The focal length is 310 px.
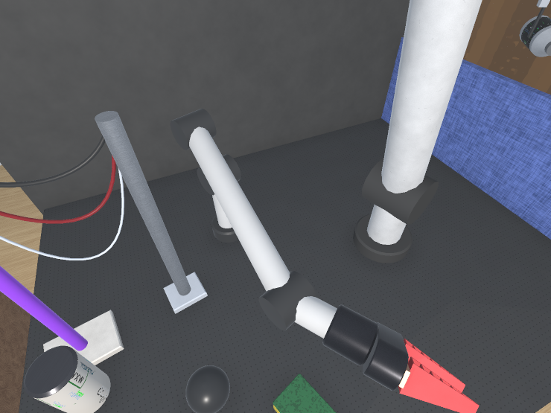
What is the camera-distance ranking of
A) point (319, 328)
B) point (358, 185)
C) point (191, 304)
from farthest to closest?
1. point (358, 185)
2. point (191, 304)
3. point (319, 328)

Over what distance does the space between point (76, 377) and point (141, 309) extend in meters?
0.186

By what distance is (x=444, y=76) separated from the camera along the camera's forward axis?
0.373m

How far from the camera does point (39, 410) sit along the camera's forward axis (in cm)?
47.9

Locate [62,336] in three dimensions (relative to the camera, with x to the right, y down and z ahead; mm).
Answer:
(-342, 210, 487)

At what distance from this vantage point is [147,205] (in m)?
0.427

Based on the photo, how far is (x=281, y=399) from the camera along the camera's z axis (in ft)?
1.500

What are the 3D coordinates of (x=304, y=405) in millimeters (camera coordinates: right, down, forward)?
(43, 297, 452)

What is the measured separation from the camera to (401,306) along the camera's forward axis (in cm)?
59.3

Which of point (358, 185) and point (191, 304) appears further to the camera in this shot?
point (358, 185)

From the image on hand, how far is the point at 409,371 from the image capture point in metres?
0.356

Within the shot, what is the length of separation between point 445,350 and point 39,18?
948 millimetres

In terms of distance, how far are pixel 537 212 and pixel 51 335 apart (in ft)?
3.480

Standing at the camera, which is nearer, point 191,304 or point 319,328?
point 319,328

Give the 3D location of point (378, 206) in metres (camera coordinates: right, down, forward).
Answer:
(0.204, 0.000, 0.608)

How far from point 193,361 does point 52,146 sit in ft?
1.928

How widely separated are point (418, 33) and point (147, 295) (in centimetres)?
62.8

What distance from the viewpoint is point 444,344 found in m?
0.542

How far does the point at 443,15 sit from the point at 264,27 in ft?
1.698

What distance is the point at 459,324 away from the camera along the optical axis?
22.34 inches

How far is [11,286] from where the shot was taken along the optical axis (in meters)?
0.388

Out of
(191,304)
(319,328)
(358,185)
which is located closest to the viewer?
(319,328)
